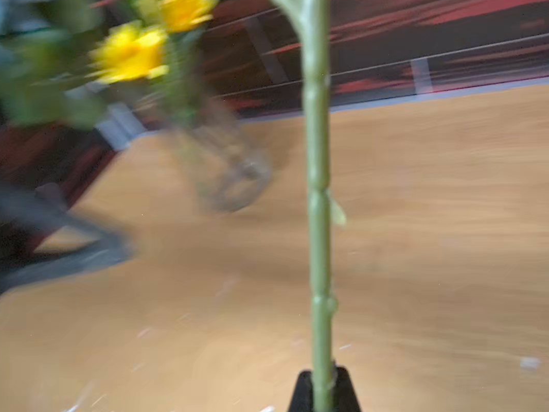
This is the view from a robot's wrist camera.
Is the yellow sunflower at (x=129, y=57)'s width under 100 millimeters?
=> Yes.
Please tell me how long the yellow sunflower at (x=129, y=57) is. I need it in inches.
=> Roughly 3.0 inches.
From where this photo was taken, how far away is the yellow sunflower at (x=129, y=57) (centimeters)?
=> Roughly 34.5 centimeters.
